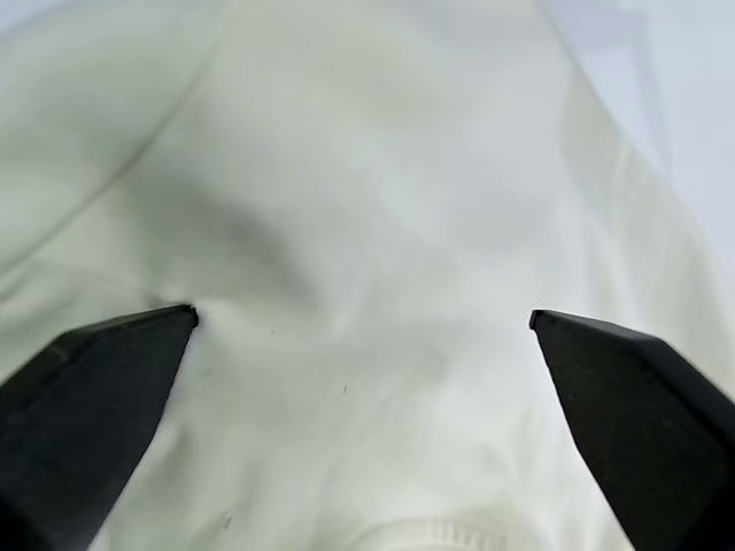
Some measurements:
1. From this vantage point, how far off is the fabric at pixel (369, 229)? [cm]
~11.2 centimetres
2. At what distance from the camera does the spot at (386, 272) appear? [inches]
~4.5 inches
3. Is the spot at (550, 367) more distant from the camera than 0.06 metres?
yes
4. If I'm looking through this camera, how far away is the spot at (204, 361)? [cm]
~9.5 centimetres
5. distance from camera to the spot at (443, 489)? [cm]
~12.6 centimetres
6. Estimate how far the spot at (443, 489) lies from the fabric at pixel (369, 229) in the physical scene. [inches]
~3.8 inches
